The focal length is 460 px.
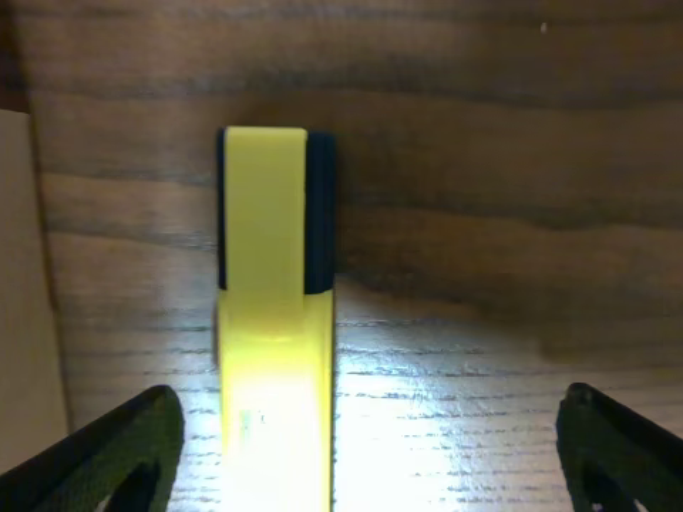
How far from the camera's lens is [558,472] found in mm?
112

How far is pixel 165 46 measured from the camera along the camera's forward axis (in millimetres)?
102

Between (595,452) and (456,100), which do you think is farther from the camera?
(456,100)

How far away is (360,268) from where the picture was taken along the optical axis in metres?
0.107

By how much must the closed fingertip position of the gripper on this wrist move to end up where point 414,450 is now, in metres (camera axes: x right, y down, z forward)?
(0.013, 0.014, 0.019)

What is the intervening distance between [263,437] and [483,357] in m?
0.053

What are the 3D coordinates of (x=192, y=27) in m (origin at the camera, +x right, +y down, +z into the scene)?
(-0.032, -0.049, 0.101)

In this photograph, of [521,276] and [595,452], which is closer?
[595,452]

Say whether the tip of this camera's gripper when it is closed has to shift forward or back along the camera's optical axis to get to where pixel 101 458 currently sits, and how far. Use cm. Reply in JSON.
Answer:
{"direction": "back", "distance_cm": 2.5}

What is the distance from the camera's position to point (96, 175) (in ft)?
0.357

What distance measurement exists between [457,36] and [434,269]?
0.051m

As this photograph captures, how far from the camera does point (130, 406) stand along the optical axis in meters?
0.084

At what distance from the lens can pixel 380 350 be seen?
0.361ft

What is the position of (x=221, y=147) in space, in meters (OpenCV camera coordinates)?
(-0.023, -0.021, 0.089)

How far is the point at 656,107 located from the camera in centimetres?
9.4

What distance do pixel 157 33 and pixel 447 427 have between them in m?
0.113

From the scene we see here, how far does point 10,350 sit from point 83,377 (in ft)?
0.069

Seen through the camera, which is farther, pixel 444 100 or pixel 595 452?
pixel 444 100

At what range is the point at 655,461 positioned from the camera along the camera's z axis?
6.2 cm

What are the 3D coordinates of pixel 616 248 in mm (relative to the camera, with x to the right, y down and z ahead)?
(62, -2, 100)

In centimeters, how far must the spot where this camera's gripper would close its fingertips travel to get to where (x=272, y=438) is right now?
2.1

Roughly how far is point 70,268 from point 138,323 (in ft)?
0.068

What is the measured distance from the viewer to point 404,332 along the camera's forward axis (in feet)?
0.357

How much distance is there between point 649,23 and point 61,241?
140mm

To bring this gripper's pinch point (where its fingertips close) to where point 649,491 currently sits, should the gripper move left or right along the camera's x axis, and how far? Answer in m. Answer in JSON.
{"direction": "right", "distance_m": 0.039}
